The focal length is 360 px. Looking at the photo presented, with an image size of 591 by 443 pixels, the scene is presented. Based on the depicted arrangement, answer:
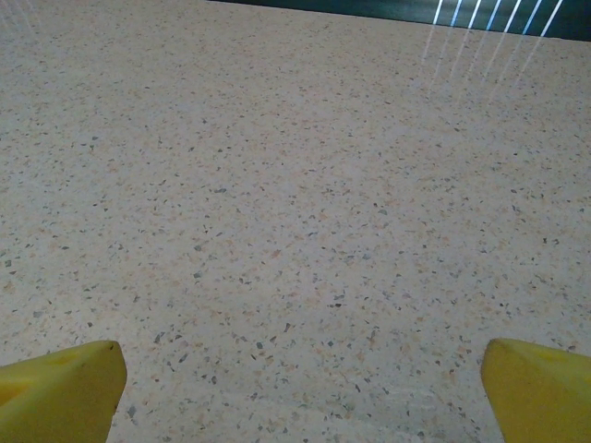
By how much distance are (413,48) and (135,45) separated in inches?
10.56

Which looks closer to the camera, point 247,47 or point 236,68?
point 236,68

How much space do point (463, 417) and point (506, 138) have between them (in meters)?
0.205

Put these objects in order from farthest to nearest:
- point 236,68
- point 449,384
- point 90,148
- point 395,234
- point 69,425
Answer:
point 236,68
point 90,148
point 395,234
point 449,384
point 69,425

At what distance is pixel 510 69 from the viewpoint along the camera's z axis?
32.9 cm

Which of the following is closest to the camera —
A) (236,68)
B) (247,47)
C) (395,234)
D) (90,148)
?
(395,234)

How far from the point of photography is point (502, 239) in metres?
0.209

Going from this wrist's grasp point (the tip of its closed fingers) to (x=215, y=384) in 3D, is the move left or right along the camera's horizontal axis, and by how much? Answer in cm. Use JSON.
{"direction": "left", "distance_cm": 3.7}

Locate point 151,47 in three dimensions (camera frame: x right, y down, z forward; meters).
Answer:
(-0.138, -0.169, 0.341)

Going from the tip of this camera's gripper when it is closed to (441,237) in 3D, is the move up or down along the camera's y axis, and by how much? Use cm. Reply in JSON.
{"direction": "up", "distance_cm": 2.7}

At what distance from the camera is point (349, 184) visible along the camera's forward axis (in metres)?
0.234

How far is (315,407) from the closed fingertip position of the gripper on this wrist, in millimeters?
73

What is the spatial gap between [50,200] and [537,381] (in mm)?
253

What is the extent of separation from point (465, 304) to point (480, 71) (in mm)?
245

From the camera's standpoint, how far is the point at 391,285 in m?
0.189

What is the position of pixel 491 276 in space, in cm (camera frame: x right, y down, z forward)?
(10.5, 2.8, 19.3)

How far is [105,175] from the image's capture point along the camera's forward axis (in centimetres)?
23.4

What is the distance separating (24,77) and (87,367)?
0.332 meters

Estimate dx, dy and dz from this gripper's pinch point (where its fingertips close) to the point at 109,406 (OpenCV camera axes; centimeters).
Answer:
(-4.7, 1.0, -0.6)

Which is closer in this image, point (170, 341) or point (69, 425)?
point (69, 425)

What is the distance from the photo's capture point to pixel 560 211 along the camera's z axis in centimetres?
22.3

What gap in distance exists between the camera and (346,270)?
19.4 centimetres

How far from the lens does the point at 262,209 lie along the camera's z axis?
0.219m

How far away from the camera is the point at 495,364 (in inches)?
3.49

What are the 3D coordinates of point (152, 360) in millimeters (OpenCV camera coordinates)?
(-65, 61, 162)

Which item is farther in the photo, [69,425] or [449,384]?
[449,384]

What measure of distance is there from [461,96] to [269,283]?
234 mm
